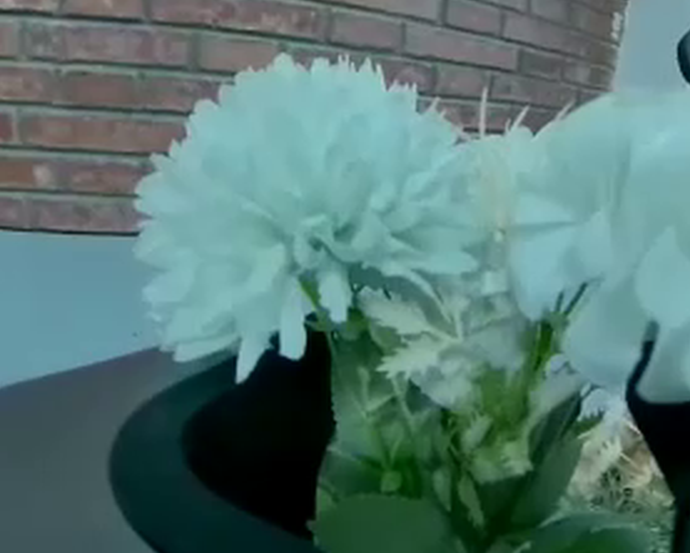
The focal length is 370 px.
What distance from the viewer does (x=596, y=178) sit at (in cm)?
7.2

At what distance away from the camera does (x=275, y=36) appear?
1.524ft

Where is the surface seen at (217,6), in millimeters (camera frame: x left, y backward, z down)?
(195, -429, -333)

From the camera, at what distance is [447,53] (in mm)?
522

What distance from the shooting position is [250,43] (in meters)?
0.465

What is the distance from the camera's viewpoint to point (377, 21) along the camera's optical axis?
475 mm

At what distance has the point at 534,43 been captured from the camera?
1.764 ft

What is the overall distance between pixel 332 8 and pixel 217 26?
0.533ft

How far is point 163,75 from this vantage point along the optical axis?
46.7 centimetres

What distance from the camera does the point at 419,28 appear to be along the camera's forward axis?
0.491 meters

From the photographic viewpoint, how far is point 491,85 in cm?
56.9

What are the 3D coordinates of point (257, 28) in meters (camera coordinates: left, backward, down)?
(0.141, -0.455, -0.320)

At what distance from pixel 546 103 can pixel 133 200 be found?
74.2 cm

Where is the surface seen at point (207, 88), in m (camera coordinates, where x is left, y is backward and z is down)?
(0.202, -0.488, -0.238)
